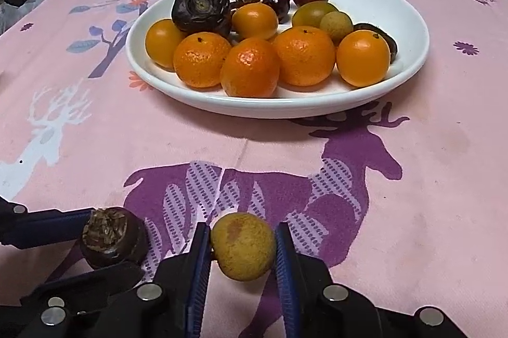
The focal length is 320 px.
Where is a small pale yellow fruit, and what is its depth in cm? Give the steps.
Pixel: (242, 237)
Opposite edges: (215, 254), (274, 236)
Size in the image = sqrt((274 - 215)**2 + (254 - 236)**2) = 62 px
Actual size ~ 2.2 cm
Distance from the camera = focal length * actual size / size in the image = 320 * 2.2 / 62 = 11.4 cm
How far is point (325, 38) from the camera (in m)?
0.20
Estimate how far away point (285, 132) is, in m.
0.20
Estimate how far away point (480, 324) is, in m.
0.10
